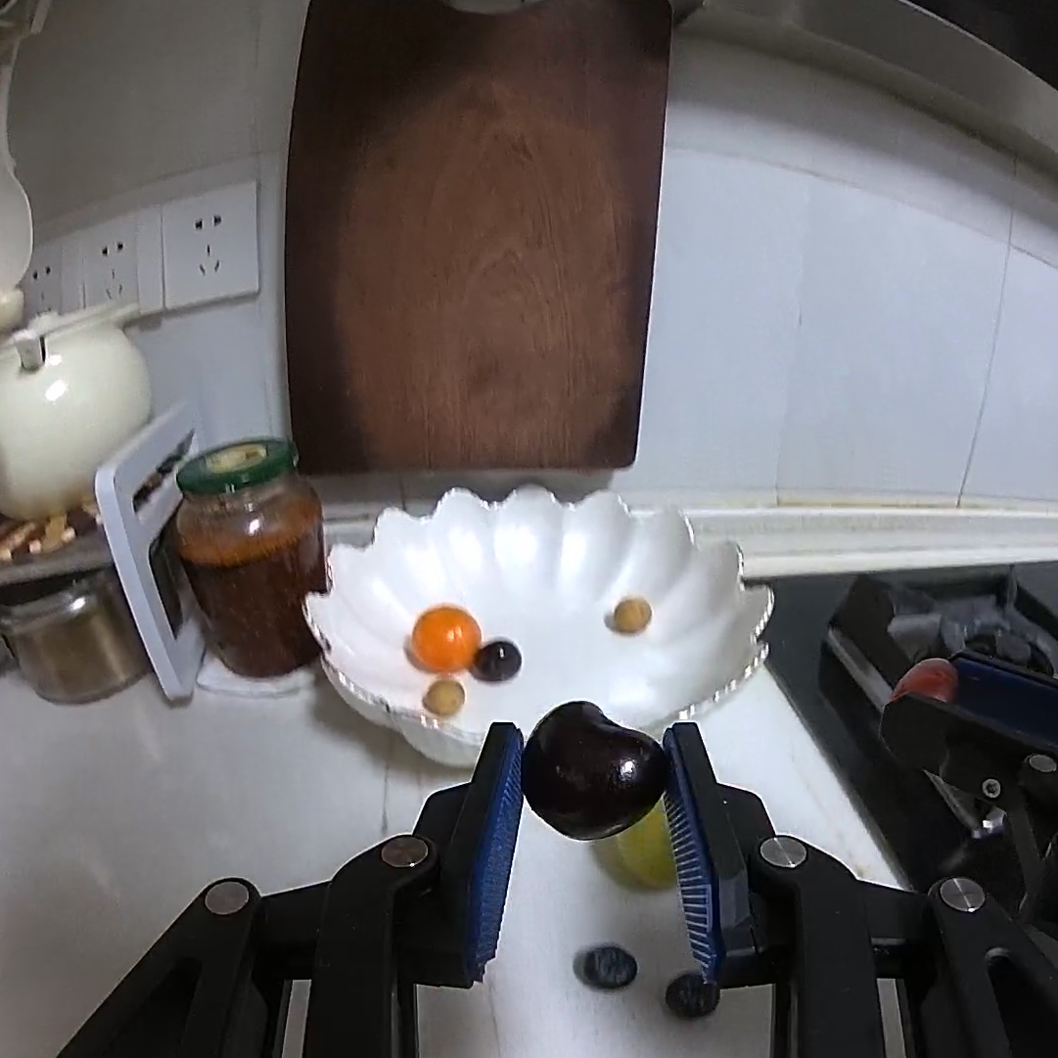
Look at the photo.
The distance from the scalloped white bowl located at 536,568 to the jar located at 248,524 is 9.0in.
The dark cherry located at 590,775 has a depth from the camera of 4.3in.
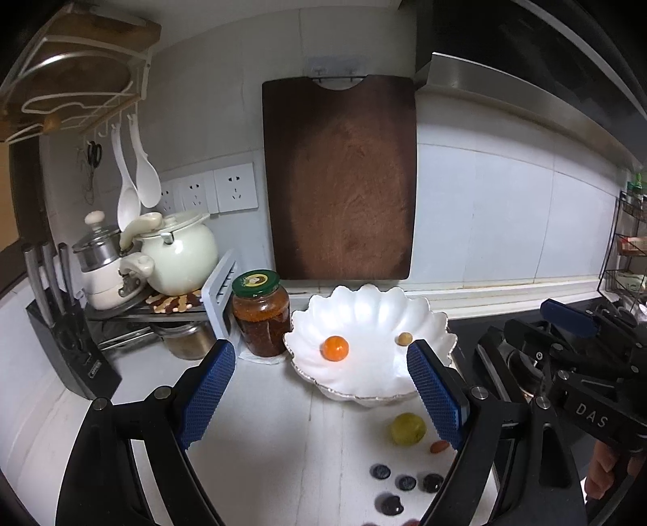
The distance from the white scalloped bowl located at 371,377 to the dark cutting board located at 340,152 is 14.8in.
The white scalloped bowl has a depth from the camera of 14.8in.
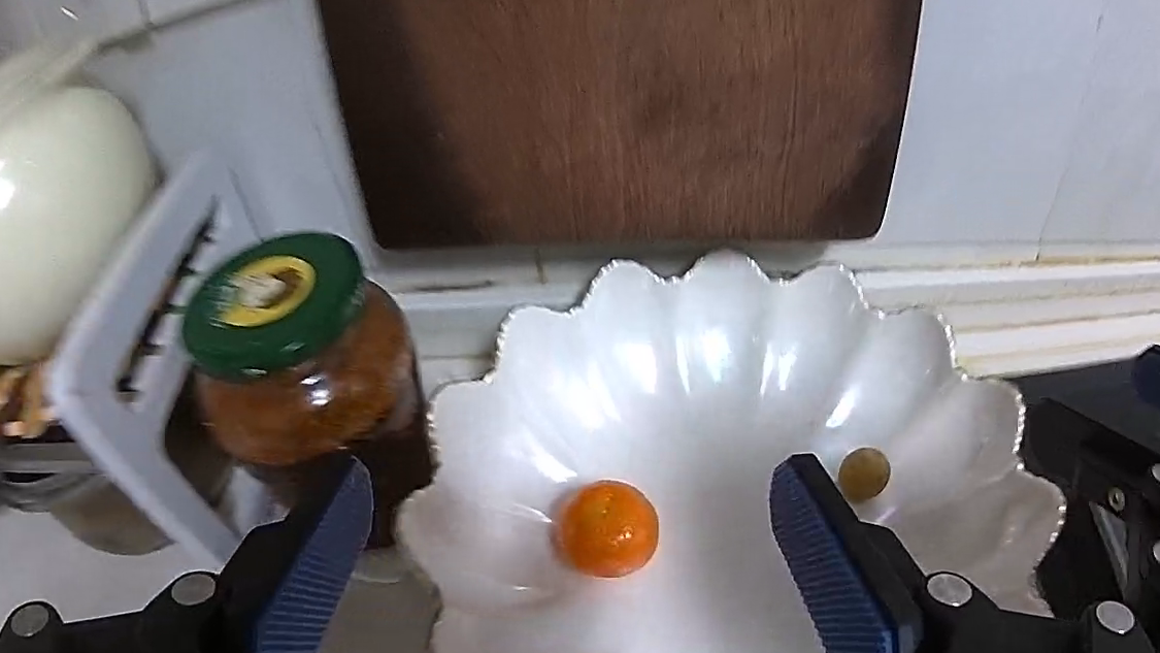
The distance from the small fruit located at 608,522 to the green lid located at 276,303 is 6.4in.
The green lid has a depth from the camera of 8.9in.
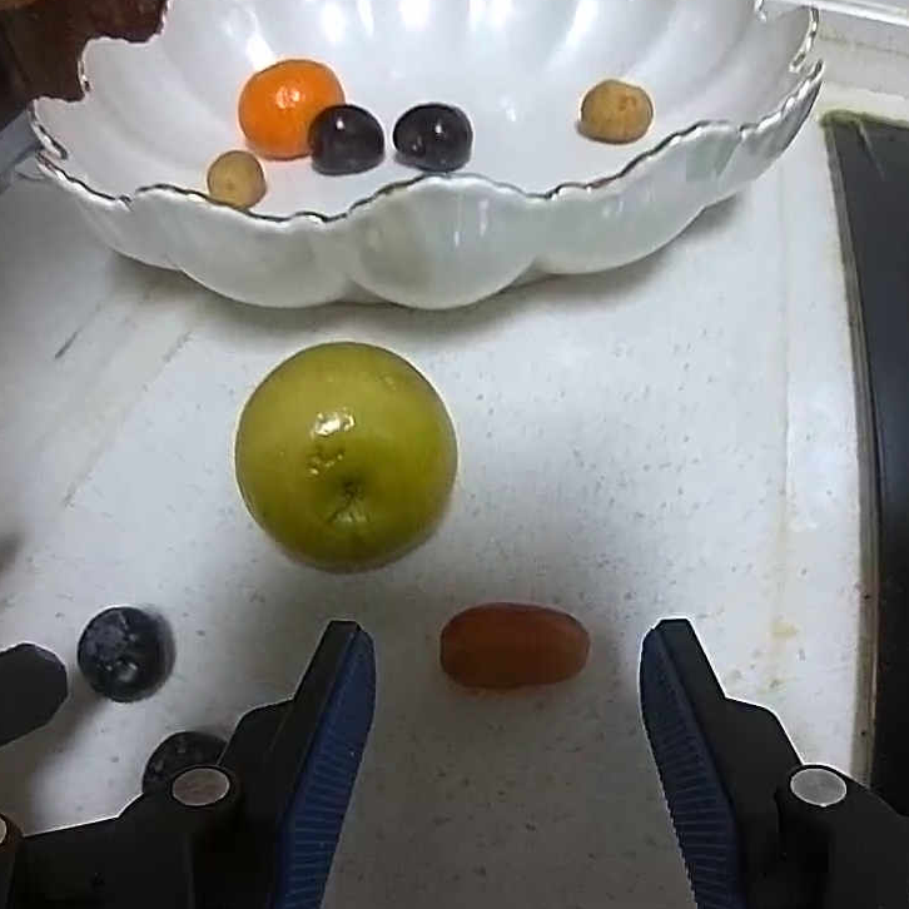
The distance from the reddish oval fruit located at 492,646 to the green apple located at 346,437 is 2.0in.
The green apple has a depth from the camera of 5.9in.
